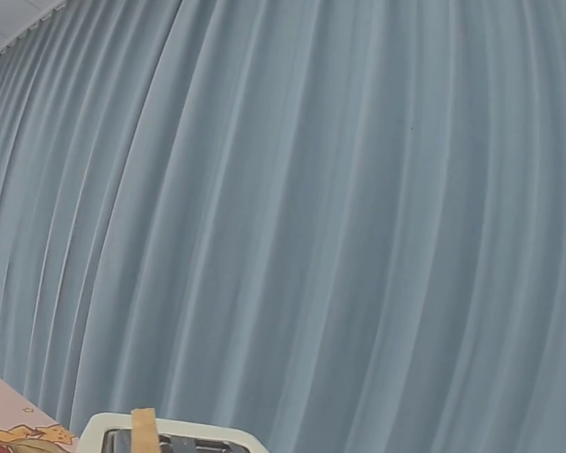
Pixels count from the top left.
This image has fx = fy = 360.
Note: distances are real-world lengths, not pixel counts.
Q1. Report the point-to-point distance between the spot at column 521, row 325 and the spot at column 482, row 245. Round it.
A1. My estimate is 7 inches.

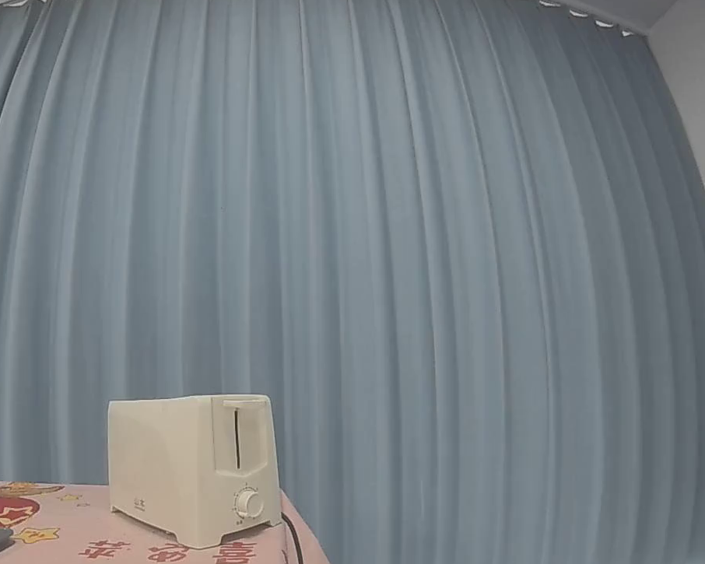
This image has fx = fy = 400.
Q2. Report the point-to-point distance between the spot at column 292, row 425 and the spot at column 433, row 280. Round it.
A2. My estimate is 25 inches.

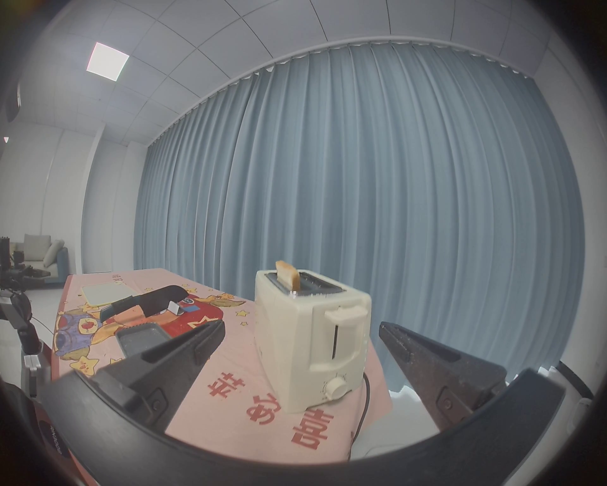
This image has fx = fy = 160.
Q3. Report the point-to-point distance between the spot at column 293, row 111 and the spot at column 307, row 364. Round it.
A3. My estimate is 59 inches.

